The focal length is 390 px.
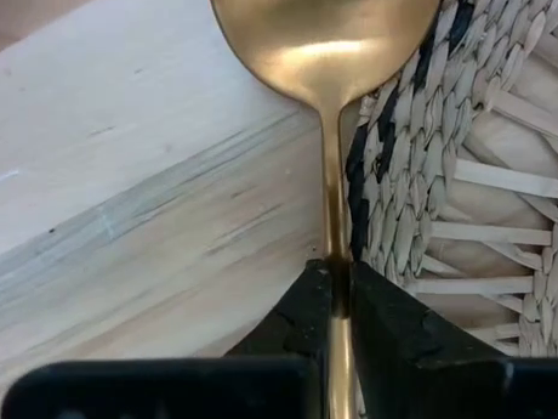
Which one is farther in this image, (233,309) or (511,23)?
(233,309)

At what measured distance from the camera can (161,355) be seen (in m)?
0.119

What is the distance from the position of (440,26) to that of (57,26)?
9.2 centimetres

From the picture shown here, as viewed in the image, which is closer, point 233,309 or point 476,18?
point 476,18

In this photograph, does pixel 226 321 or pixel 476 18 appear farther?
pixel 226 321

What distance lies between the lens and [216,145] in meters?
0.102

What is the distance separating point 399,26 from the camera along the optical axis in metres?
0.090

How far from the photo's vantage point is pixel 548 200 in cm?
10.1

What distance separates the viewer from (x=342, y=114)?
0.321ft

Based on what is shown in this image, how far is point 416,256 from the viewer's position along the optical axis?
104 mm

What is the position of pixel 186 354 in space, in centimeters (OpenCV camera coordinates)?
(-2.7, 4.3, 11.8)

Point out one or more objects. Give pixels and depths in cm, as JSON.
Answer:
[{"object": "gold spoon", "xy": [324, 38], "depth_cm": 9.2}]

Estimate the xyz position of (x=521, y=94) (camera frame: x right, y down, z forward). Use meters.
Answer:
(0.061, -0.029, 0.095)

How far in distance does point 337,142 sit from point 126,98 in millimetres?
54

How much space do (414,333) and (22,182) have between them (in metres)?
0.104

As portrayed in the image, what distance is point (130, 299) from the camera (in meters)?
0.115

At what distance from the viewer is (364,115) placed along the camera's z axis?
9.7 centimetres

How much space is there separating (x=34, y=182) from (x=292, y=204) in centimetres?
6.9
